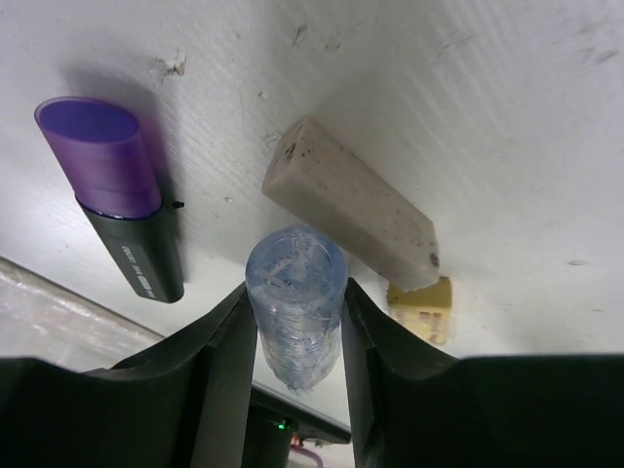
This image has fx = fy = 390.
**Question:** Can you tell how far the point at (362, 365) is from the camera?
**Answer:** Roughly 8.2 cm.

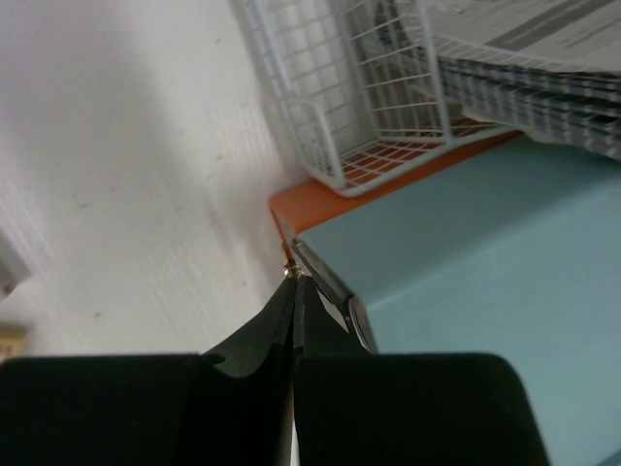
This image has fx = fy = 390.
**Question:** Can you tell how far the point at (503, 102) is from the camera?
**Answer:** Roughly 15.4 cm.

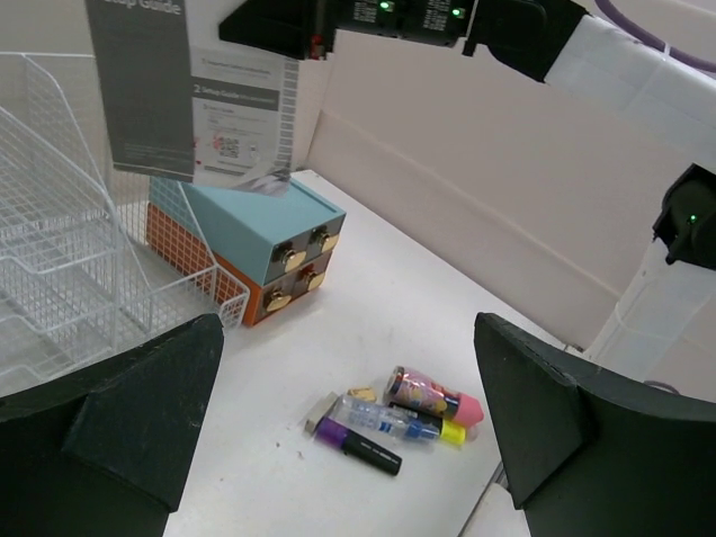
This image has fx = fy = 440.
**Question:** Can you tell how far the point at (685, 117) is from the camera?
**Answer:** Roughly 34.5 cm.

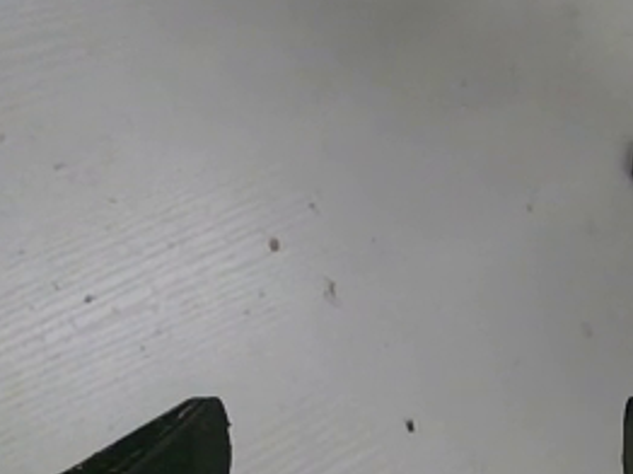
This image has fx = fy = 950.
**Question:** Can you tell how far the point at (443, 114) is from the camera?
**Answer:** Roughly 41.9 cm.

